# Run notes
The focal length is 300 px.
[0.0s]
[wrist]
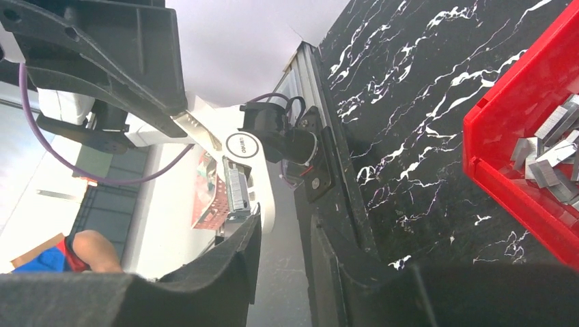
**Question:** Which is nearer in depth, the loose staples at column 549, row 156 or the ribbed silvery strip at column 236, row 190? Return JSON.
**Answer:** {"result": "ribbed silvery strip"}

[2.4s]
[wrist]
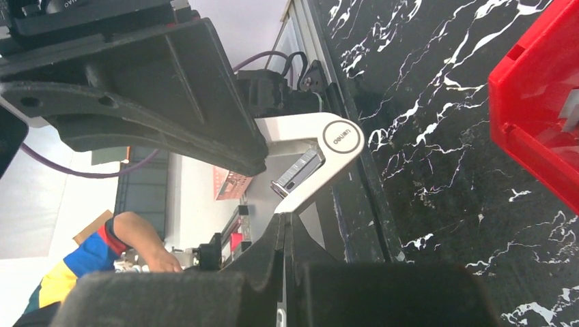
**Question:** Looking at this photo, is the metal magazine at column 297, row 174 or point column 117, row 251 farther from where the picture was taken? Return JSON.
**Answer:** {"result": "point column 117, row 251"}

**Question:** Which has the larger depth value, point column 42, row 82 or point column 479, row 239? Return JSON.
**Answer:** {"result": "point column 479, row 239"}

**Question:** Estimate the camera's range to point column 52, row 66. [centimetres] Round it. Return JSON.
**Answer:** {"result_cm": 13}

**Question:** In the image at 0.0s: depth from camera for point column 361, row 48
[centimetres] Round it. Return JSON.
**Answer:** {"result_cm": 52}

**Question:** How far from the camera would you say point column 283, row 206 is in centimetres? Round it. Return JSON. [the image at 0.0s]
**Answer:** {"result_cm": 61}

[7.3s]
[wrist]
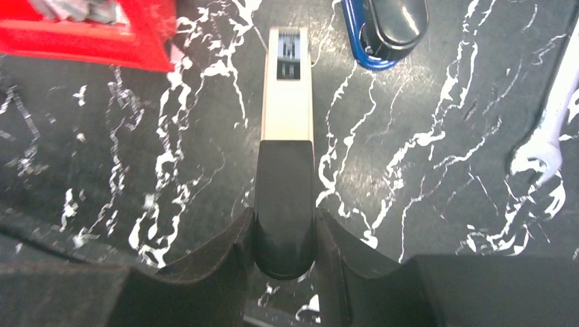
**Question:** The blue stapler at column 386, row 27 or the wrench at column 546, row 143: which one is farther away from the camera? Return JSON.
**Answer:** {"result": "wrench"}

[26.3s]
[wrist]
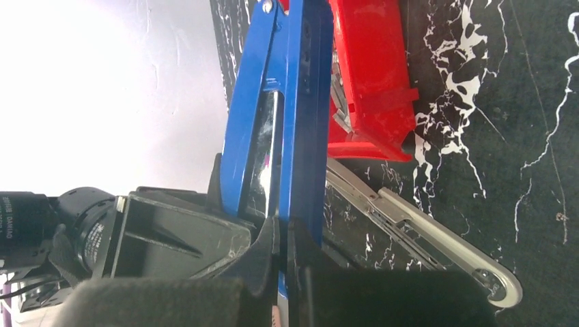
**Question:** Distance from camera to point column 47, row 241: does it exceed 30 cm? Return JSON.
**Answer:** {"result": false}

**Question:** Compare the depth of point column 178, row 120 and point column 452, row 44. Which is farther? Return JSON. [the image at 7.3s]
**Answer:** {"result": "point column 178, row 120"}

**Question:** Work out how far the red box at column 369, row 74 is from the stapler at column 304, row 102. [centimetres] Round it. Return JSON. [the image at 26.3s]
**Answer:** {"result_cm": 13}

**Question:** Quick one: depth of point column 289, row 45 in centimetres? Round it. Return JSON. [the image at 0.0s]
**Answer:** {"result_cm": 73}

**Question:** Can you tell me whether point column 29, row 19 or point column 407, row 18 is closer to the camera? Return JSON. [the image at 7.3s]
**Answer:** {"result": "point column 407, row 18"}

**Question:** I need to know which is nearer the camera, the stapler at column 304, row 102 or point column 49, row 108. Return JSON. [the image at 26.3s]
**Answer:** {"result": "stapler at column 304, row 102"}

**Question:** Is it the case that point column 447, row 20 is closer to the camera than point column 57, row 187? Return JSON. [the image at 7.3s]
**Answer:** {"result": true}

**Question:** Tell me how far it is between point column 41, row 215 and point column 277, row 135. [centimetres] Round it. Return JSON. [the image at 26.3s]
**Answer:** {"result_cm": 18}

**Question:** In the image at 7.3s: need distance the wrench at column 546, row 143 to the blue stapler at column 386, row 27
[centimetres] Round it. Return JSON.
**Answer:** {"result_cm": 17}

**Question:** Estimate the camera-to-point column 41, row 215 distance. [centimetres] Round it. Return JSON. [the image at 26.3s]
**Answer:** {"result_cm": 21}

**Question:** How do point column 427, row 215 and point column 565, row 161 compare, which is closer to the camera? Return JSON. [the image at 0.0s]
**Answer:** {"result": "point column 565, row 161"}

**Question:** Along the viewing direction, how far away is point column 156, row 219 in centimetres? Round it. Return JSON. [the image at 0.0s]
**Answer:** {"result_cm": 224}

